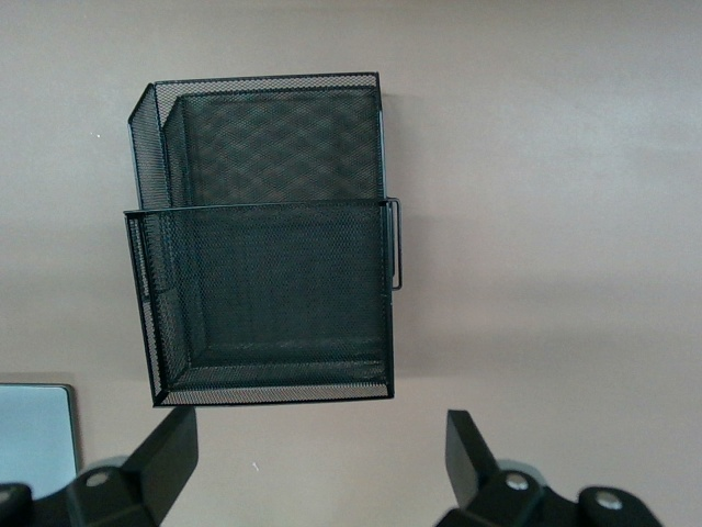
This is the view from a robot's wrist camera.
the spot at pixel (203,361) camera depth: 53.4 cm
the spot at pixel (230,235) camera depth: 54.5 cm
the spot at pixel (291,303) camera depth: 55.9 cm
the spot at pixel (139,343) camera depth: 57.6 cm
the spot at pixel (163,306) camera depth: 45.4 cm
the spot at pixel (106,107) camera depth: 52.1 cm
